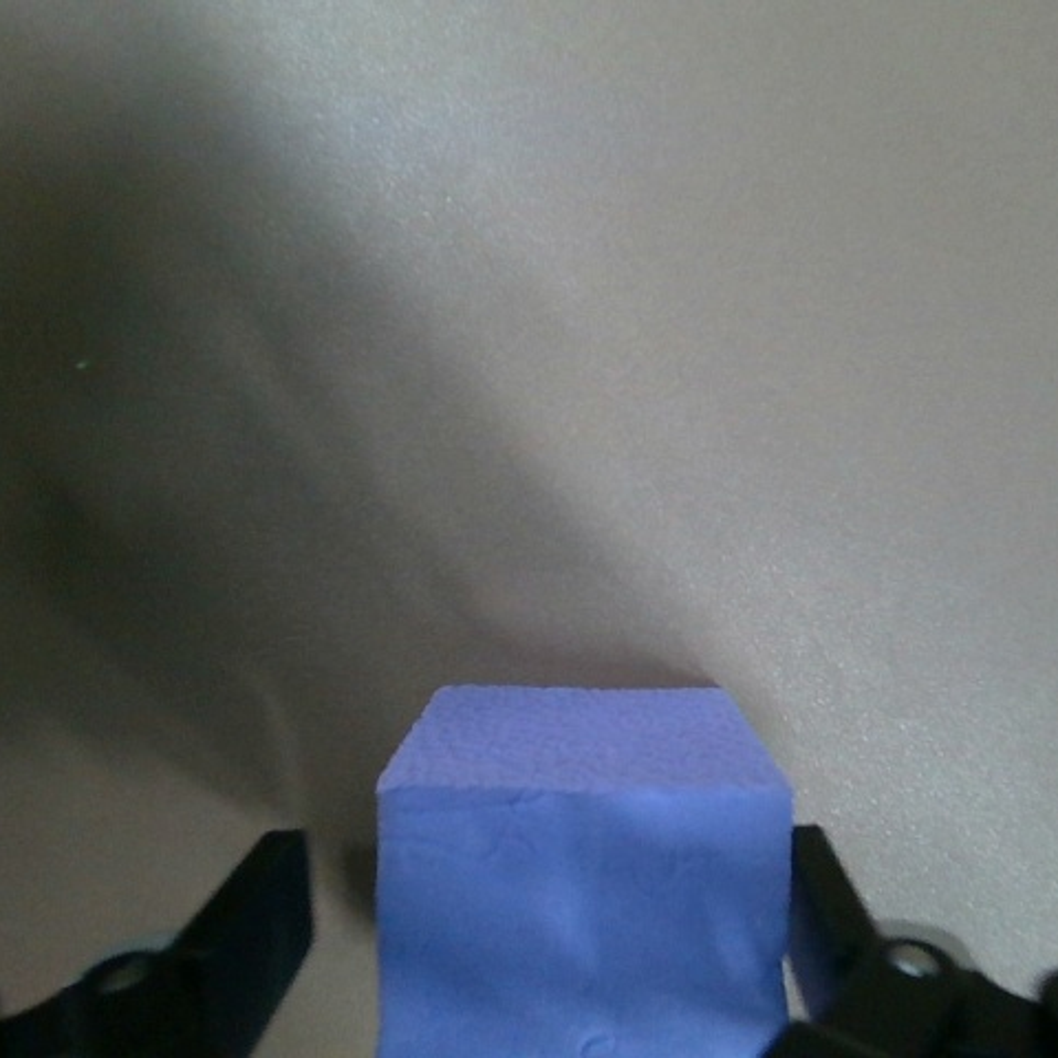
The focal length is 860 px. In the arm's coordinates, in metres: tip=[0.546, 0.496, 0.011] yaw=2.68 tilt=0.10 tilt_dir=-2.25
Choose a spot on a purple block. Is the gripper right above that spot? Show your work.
Purple block: at (580, 884)
Where the gripper would land: (546, 843)
Gap right in the image: about 0.006 m
Gap up in the image: about 0.011 m, after correcting for the viewing angle (in raw pixels, the point is below the landing spot)
Image right, in the arm's axes = (cos(yaw), sin(yaw)) = (cos(2.68), sin(2.68)) = (-0.895, 0.445)
Image up, in the arm's axes = (-sin(yaw), cos(yaw)) = (-0.445, -0.895)
Move = gap right * image right + gap up * image up = 0.006 * (-0.895, 0.445) + 0.011 * (-0.445, -0.895) = (-0.010, -0.007) m
Target = tip + move = (0.546, 0.496) + (-0.010, -0.007) = (0.536, 0.489) m
Distance to move = sqrt((-0.010)^2 + (-0.007)^2) = 0.012 m
Lined up (within 0.02 m)? 0.012 < 0.02, so yes
